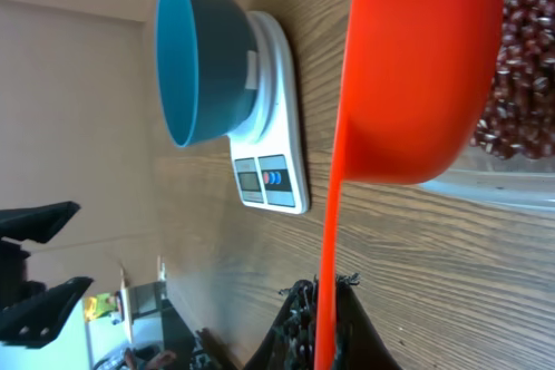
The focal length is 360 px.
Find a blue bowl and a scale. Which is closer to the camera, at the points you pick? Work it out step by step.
Blue bowl: at (206, 45), depth ≈ 29.3 cm
Scale: at (265, 147), depth ≈ 38.8 cm
Depths: 29.3 < 38.8
Closer to the camera: blue bowl
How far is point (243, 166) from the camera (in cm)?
44.7
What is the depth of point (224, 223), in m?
0.592
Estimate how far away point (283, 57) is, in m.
0.348
